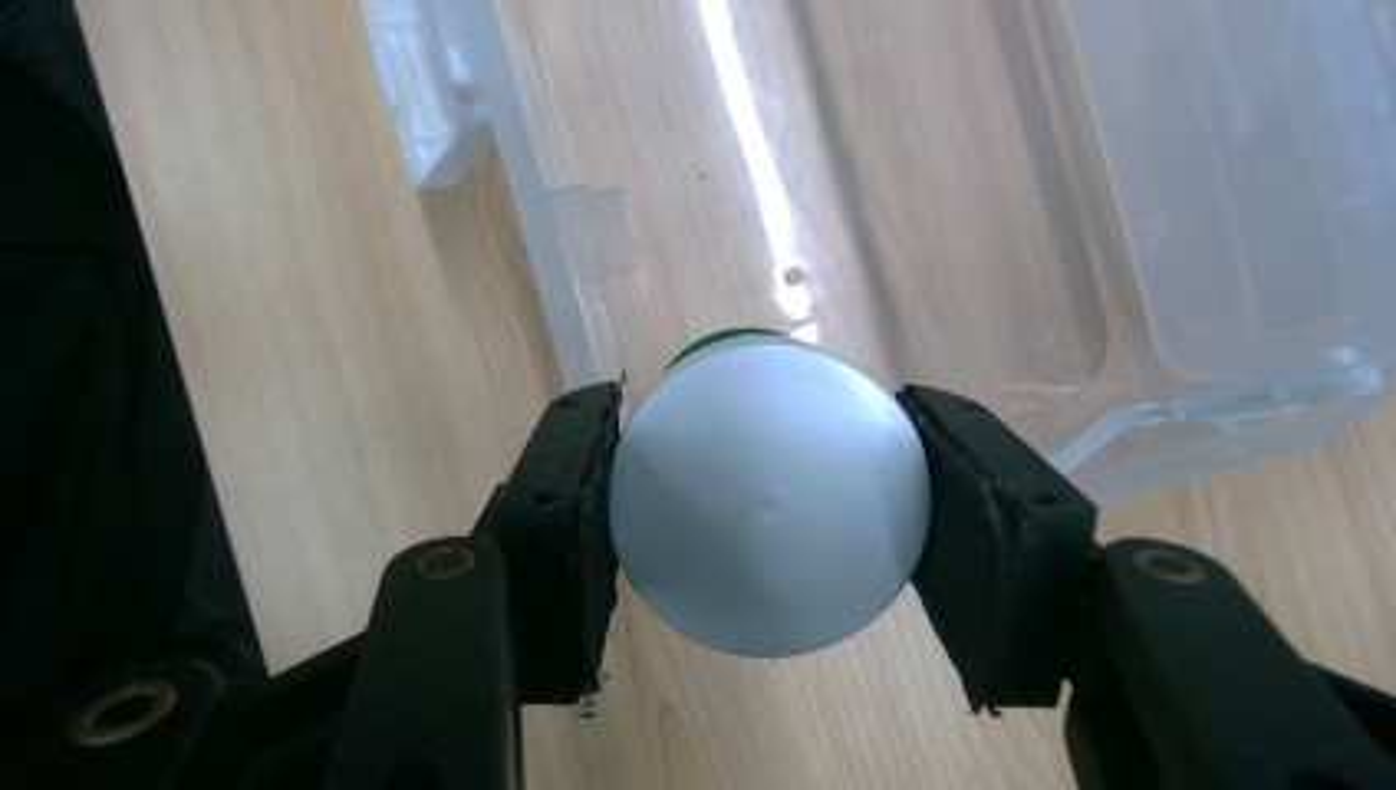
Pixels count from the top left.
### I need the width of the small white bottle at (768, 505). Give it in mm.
Approx. 39 mm.

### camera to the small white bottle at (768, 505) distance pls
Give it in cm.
Approx. 8.4 cm.

